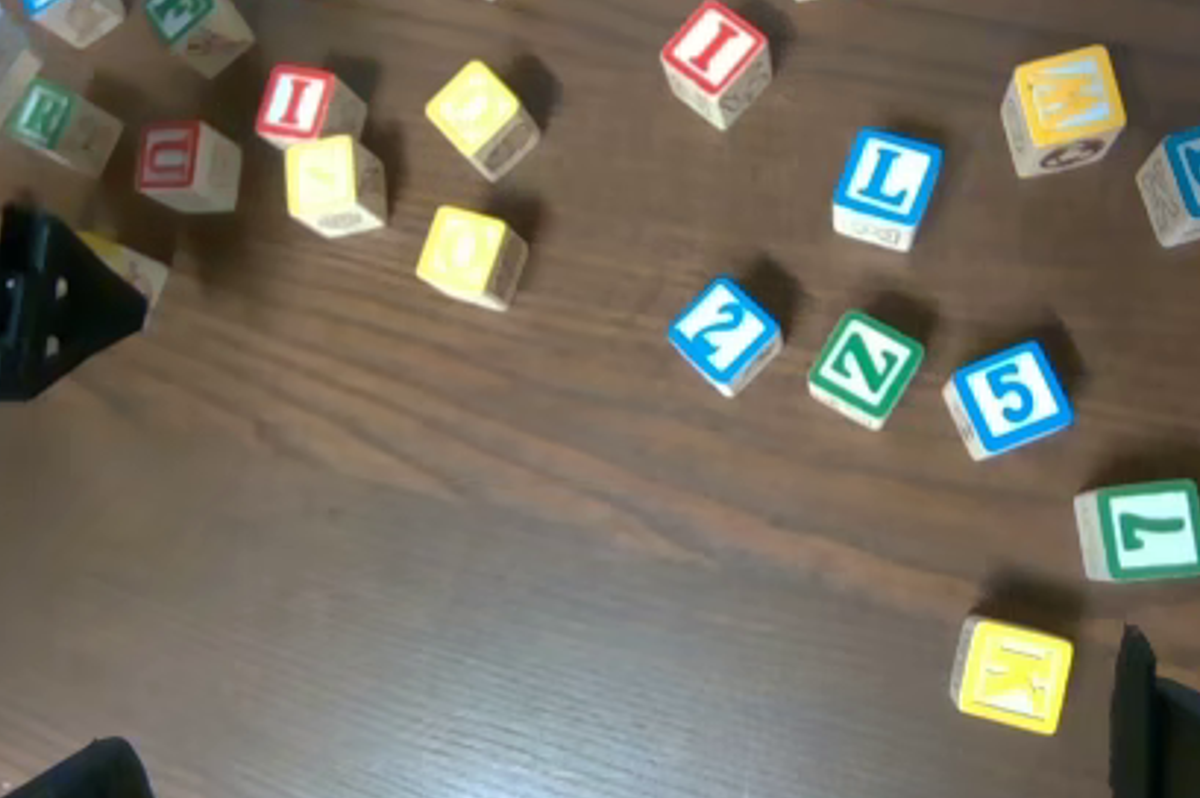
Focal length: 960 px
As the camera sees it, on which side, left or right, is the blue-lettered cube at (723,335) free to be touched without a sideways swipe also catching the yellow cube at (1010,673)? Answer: left
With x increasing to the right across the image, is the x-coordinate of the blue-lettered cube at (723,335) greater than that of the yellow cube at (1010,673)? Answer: no
